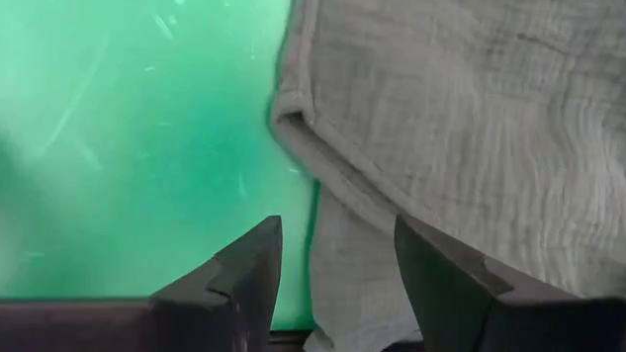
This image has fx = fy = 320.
For this image, determine the depth of pixel (89, 295). -> 14.6 centimetres
For this image, determine the depth of pixel (376, 237). -> 16.5 centimetres
For this image, determine the depth of pixel (457, 184). -> 17.1 centimetres
For this image, determine the depth of pixel (273, 219). -> 9.5 centimetres
